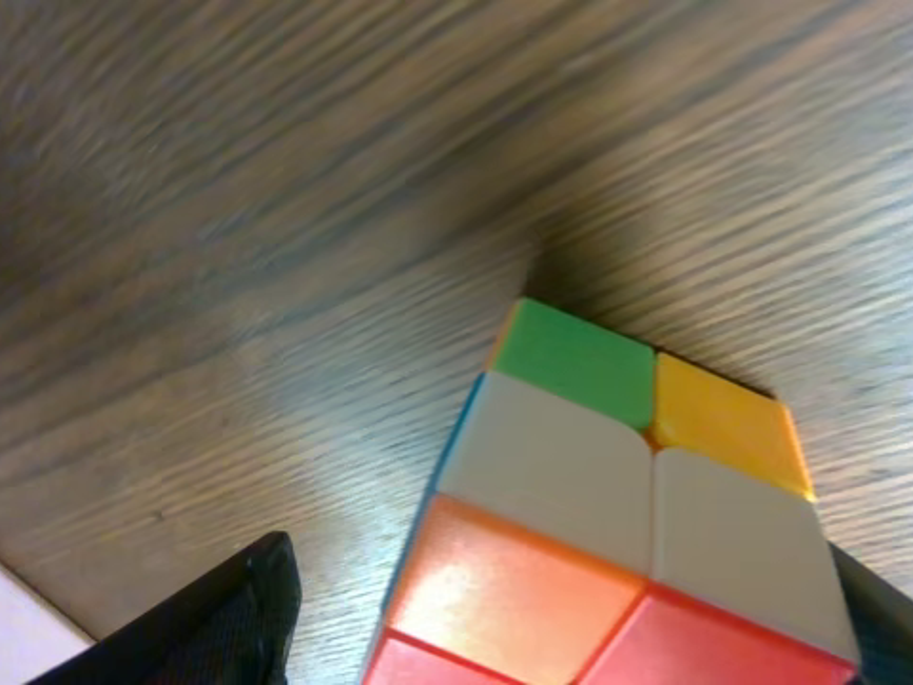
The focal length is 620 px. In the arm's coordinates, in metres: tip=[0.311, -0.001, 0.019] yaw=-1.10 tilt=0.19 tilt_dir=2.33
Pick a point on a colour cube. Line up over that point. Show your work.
Colour cube: pixel (617, 558)
Going straight down, the gripper lands at: (550, 448)
Gap right in the image ~ 0.014 m
Gap up in the image ~ 0.025 m, after correcting for the viewing angle (in raw pixels, the point is below the landing spot)
Image right, in the arm's axes = (cos(yaw), sin(yaw)) = (cos(-1.10), sin(-1.10)) = (0.454, -0.891)
Image up, in the arm's axes = (-sin(yaw), cos(yaw)) = (0.891, 0.454)
Move = gap right * image right + gap up * image up = 0.014 * (0.454, -0.891) + 0.025 * (0.891, 0.454) = (0.029, -0.001) m
Target = tip + move = (0.311, -0.001) + (0.029, -0.001) = (0.340, -0.002) m
Distance to move = sqrt(0.029**2 + (-0.001)**2) = 0.029 m
Already lined up (within 0.02 m)? 0.029 >= 0.02, so no
